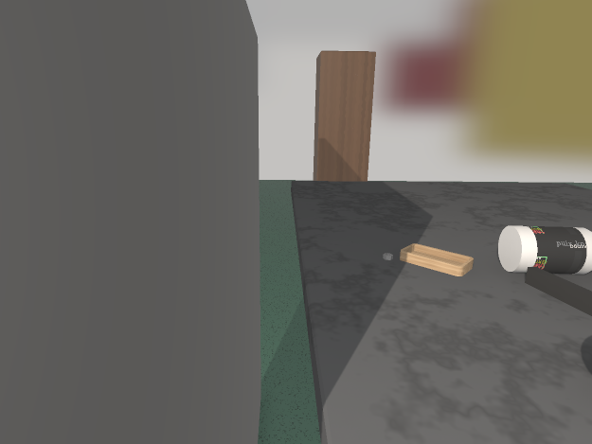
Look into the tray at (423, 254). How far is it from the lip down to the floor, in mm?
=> 8
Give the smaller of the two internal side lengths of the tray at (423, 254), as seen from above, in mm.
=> 32
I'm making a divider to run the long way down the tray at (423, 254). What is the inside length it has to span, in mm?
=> 64
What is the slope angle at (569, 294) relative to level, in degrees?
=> 90
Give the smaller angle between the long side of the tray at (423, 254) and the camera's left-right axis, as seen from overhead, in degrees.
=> 42
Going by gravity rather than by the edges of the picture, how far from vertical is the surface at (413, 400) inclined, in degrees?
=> 90
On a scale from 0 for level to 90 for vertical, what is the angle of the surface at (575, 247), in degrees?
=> 64
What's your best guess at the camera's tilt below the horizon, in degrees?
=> 16
